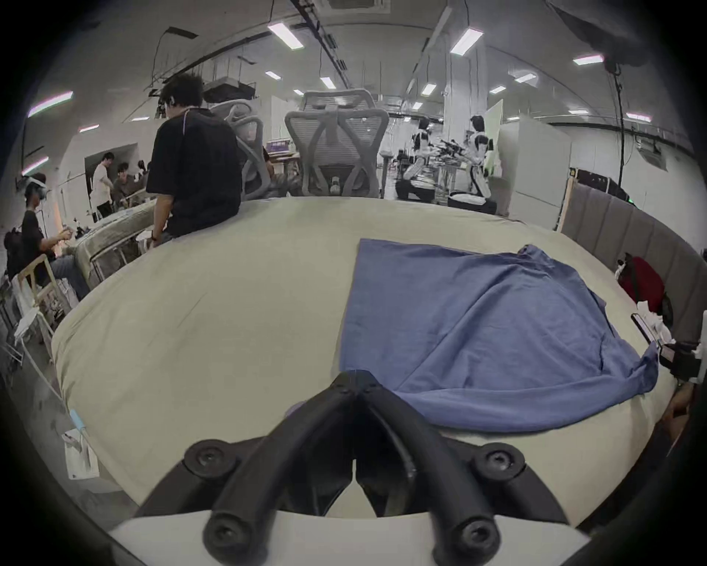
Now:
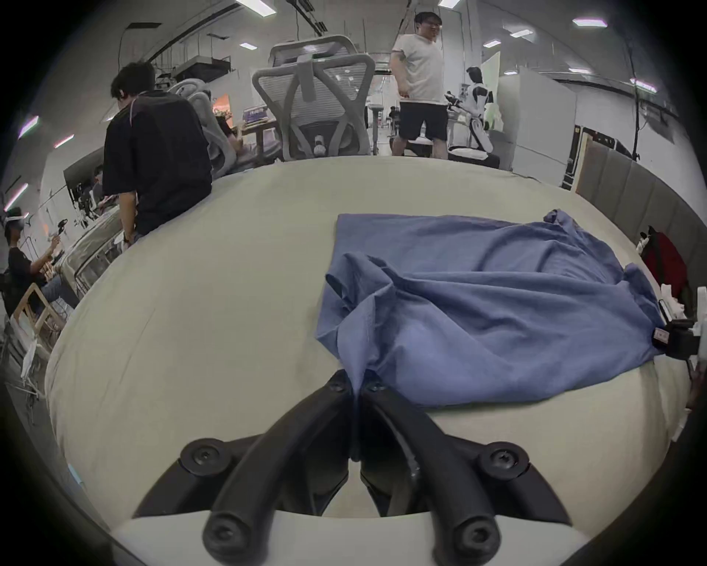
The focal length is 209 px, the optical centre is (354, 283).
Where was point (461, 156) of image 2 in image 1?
[461, 201]
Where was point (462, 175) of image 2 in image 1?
[455, 219]
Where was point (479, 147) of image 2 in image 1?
[478, 193]
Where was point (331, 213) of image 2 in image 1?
[350, 240]
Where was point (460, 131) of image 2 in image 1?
[461, 177]
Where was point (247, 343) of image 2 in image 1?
[296, 311]
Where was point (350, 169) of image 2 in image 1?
[362, 208]
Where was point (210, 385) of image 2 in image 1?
[266, 335]
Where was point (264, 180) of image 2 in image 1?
[289, 209]
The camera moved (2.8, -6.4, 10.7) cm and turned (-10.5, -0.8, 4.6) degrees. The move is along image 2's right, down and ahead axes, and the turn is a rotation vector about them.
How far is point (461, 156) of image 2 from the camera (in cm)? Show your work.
Same point in image 1: (461, 201)
Lens distortion: too large to triangulate
Depth by eye ≈ 209.9 cm
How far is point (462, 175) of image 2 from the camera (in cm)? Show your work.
Same point in image 1: (455, 219)
Lens distortion: too large to triangulate
Depth by eye ≈ 56.6 cm
